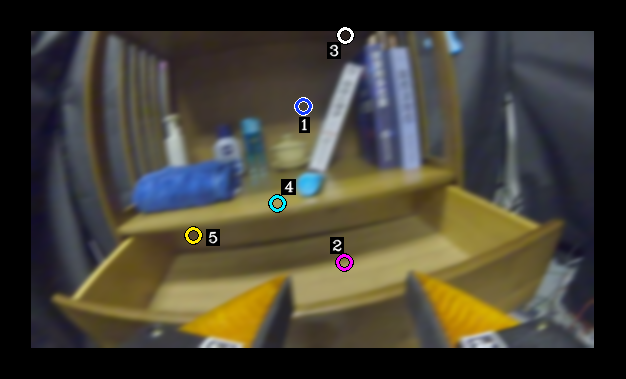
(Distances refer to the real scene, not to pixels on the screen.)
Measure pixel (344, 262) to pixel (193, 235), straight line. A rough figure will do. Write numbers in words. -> twenty-nine centimetres
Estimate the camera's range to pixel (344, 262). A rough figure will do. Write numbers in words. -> thirty-nine centimetres
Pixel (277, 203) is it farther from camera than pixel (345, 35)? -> no
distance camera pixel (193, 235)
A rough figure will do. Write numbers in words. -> forty-seven centimetres
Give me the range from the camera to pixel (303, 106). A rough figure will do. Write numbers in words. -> sixty-four centimetres
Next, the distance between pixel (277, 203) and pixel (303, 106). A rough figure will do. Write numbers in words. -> thirty-eight centimetres
